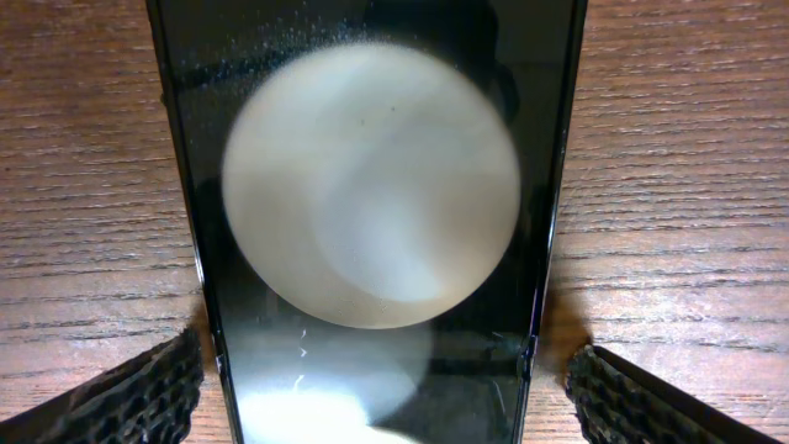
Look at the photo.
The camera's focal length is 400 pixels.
**If I'm the end effector, what's the offset to the phone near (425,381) from my fingertips? Measure in centimeters. Return JSON. Positive means right and up and forward.**
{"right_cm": 0.9, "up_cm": -0.6, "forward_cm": 0.0}

